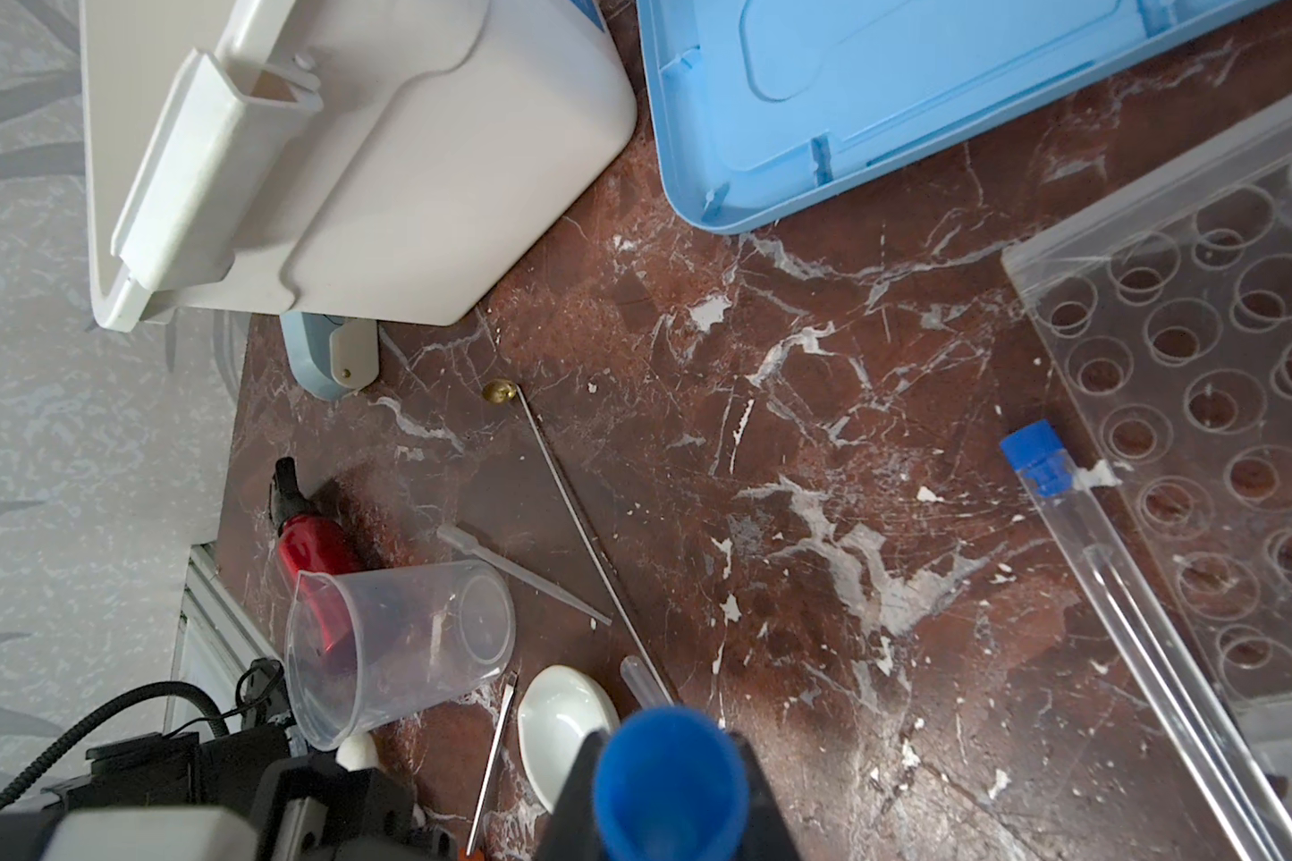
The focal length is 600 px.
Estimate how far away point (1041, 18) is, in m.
0.199
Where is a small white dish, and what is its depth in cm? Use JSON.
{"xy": [563, 712], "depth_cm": 29.9}
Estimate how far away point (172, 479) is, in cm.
65.1
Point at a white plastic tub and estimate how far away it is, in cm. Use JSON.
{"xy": [360, 101], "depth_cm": 22.4}
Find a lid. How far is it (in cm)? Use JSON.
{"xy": [843, 41], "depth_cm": 24.0}
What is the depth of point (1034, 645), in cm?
19.5
